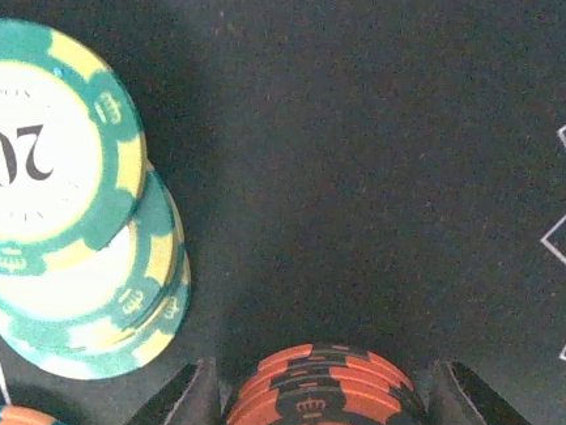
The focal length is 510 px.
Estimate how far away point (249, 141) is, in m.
0.096
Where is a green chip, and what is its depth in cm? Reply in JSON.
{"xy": [22, 149], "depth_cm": 7.7}
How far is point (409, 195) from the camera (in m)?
0.099
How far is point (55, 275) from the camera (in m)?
0.082
